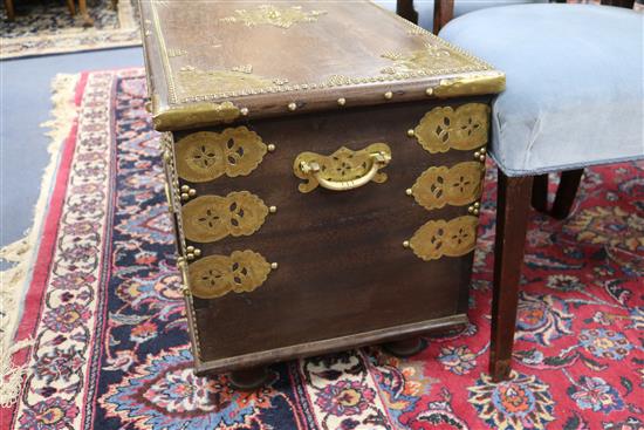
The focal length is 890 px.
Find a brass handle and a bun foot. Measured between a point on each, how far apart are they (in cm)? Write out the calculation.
Brass handle: at (343, 168), depth ≈ 129.6 cm
Bun foot: at (405, 347), depth ≈ 152.8 cm
Gap across the image ≈ 31.4 cm
Depth gap = 152.8 - 129.6 = 23.2 cm
Distance = √(gap across the image² + depth gap²) = √(31.4² + 23.2²) = 39.0 cm
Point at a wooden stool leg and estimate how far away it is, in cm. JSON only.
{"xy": [508, 268], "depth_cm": 139.3}
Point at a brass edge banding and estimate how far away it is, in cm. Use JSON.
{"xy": [194, 115], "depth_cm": 118.5}
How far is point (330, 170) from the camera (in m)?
1.291
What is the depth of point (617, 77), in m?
1.286
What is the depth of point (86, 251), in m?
1.864
